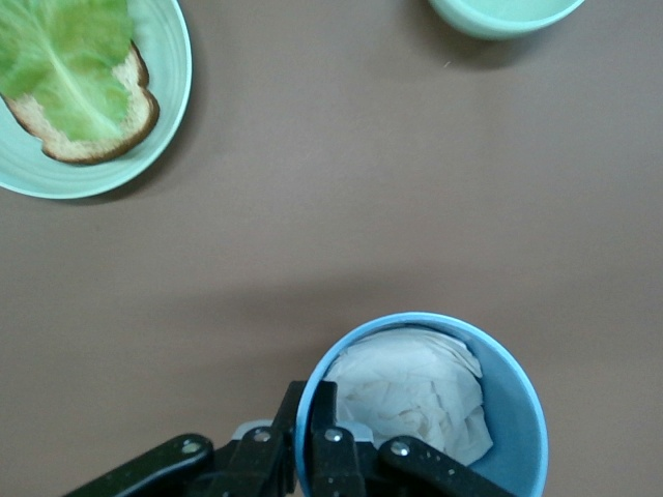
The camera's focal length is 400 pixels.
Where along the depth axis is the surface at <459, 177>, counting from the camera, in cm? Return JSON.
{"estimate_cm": 32.8}
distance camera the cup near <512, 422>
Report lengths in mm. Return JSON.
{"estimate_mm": 142}
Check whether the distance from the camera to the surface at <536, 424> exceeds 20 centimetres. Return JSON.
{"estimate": false}
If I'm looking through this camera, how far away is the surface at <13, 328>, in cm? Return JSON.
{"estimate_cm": 32.8}
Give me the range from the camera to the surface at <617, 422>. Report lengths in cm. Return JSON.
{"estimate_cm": 35.2}
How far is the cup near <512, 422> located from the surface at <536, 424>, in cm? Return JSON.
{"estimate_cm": 1.5}
